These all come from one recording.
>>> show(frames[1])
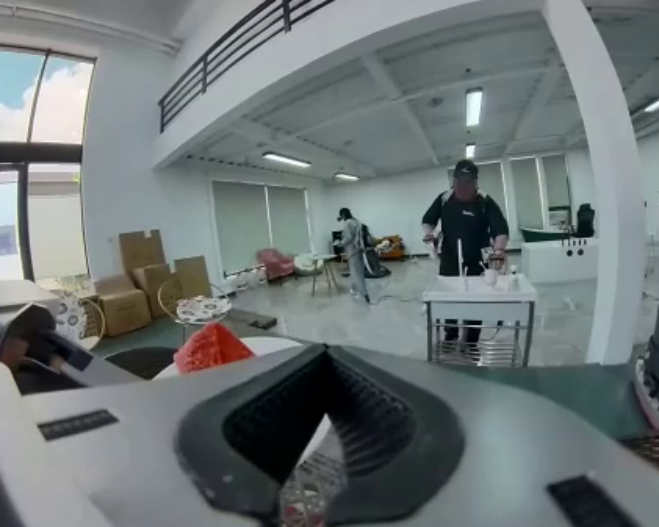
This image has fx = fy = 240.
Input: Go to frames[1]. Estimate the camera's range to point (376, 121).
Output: 10.0 ft
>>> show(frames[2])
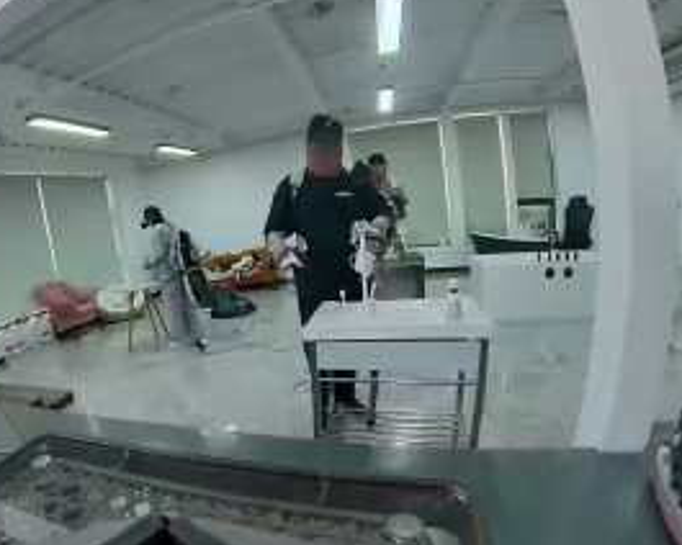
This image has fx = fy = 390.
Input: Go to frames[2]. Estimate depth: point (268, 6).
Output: 8.2 ft
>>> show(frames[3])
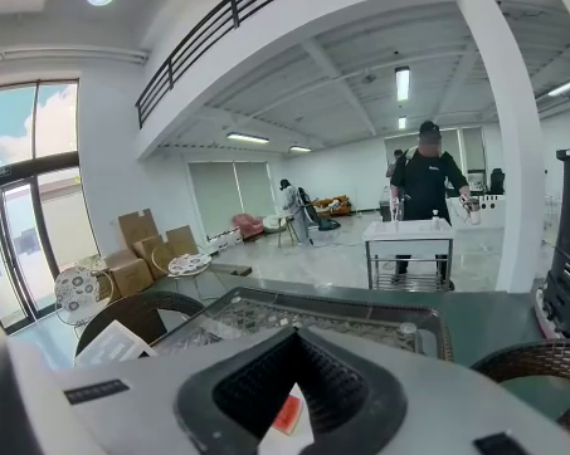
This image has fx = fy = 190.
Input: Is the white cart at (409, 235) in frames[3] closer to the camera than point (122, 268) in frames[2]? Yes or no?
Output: Yes
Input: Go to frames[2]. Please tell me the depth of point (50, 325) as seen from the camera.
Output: 12.8 ft
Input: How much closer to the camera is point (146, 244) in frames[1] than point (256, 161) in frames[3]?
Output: 8.6 ft
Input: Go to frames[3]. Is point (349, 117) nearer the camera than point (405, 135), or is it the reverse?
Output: Point (349, 117)
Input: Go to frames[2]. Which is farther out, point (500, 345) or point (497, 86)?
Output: Point (497, 86)
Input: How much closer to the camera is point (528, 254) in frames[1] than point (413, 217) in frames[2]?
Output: 10.0 ft
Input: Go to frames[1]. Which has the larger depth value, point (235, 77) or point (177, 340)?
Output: Point (177, 340)
